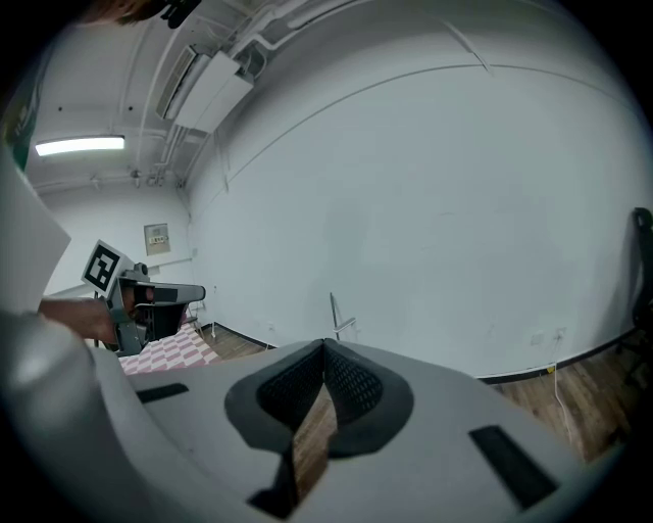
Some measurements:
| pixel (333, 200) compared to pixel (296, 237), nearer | pixel (333, 200) |
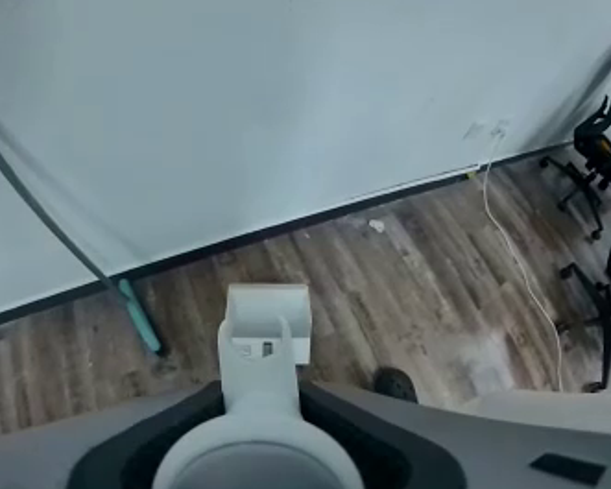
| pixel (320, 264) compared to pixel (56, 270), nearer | pixel (56, 270) |
